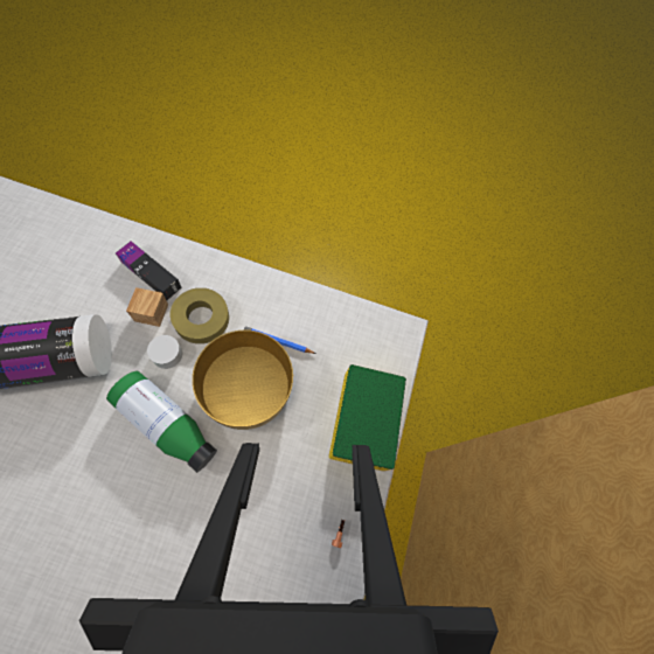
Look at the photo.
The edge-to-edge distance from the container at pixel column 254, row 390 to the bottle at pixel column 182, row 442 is 14 mm.
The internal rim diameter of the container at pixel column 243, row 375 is 106 mm.
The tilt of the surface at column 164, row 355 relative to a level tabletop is 1 deg.
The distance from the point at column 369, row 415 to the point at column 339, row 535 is 130 mm.
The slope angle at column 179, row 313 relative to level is 1 deg.
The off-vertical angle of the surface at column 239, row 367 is 90 deg.
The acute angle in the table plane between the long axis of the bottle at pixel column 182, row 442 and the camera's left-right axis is 39 deg.
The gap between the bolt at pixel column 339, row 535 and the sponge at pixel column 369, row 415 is 59 mm.
